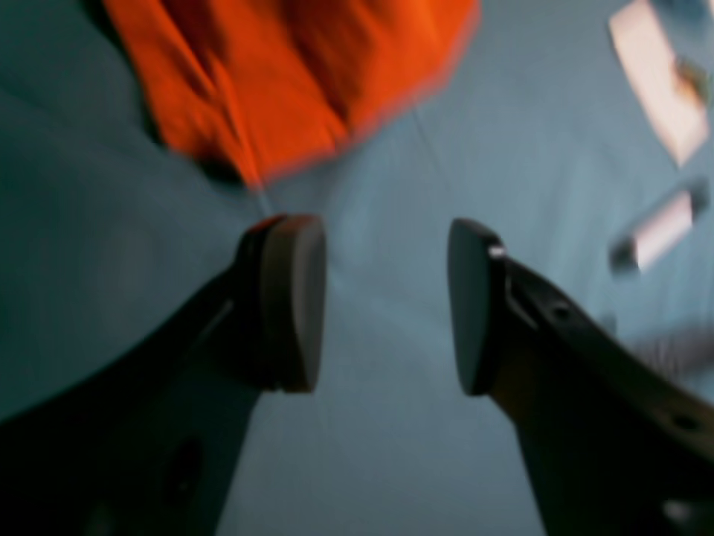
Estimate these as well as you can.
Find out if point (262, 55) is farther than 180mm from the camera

Yes

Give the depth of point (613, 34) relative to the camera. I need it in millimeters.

About 359mm

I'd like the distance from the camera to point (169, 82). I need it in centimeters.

About 22.5cm

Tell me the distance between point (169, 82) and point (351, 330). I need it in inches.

About 6.7in

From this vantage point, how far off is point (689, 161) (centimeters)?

About 37.7cm

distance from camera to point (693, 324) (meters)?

About 0.353m

